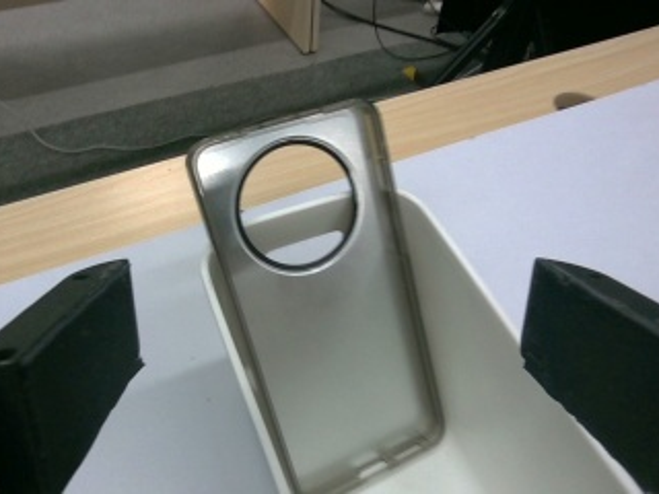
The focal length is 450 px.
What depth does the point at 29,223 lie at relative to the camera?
1.066ft

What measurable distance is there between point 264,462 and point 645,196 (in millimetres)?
332

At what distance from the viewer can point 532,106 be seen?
17.74 inches

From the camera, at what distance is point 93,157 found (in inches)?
51.19

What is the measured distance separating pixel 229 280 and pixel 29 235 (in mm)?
235

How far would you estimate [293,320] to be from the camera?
18.9 cm

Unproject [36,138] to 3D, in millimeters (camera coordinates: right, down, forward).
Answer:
(-926, -341, 1332)

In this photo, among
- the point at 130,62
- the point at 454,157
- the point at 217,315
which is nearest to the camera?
the point at 217,315

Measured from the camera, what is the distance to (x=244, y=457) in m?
0.217

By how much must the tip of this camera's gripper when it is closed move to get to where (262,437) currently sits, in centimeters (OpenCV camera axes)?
(-2.0, 4.9, 1.7)

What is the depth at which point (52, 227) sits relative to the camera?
32.4 cm

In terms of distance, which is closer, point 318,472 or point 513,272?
point 318,472

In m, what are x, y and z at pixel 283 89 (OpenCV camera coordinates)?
(-0.164, -0.549, 1.548)

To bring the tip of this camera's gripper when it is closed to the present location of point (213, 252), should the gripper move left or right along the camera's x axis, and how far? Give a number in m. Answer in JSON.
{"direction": "left", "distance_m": 0.046}

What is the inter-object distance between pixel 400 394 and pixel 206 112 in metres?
1.412

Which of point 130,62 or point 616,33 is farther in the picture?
point 130,62

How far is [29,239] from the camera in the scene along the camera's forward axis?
0.316 metres

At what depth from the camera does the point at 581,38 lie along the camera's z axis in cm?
125.3

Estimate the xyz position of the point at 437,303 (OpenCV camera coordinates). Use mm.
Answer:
(45, 24, 194)

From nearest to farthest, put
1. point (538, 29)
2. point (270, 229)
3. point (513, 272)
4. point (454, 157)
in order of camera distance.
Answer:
point (270, 229) < point (513, 272) < point (454, 157) < point (538, 29)

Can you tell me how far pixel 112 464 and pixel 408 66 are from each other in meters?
1.670

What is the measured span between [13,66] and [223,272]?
6.269ft

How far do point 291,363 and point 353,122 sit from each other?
105 millimetres

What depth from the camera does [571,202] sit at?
342mm

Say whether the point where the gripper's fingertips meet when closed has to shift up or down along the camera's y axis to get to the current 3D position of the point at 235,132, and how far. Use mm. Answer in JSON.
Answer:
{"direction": "up", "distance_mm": 52}

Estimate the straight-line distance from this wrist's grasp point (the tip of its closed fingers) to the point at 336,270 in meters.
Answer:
0.080

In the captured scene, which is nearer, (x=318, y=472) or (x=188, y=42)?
(x=318, y=472)
